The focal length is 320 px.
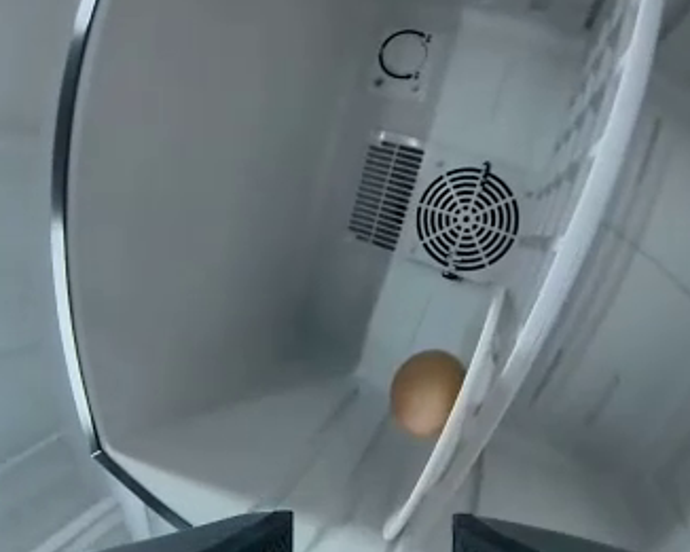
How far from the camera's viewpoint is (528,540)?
5.7cm

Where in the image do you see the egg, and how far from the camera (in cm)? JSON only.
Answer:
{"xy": [426, 392], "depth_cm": 14.4}

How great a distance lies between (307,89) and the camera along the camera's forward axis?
0.241 m

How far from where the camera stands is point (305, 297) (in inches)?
12.33

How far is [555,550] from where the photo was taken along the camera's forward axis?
49 millimetres

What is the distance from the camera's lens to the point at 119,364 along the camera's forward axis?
0.551 feet

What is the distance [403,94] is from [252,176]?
0.144m

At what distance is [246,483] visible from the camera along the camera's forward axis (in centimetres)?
16.0

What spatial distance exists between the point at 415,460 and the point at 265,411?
12.3cm

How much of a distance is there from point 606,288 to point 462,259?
4.77 inches

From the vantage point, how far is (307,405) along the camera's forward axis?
0.250m

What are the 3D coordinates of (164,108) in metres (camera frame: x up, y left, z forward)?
(0.090, 0.092, 0.156)

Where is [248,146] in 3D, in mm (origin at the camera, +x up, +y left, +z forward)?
(87, 63, 214)

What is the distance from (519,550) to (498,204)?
0.232m

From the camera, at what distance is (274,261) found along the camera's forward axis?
271 mm

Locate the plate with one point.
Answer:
(451,447)

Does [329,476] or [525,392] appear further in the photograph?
[525,392]

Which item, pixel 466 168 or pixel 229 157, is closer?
pixel 229 157
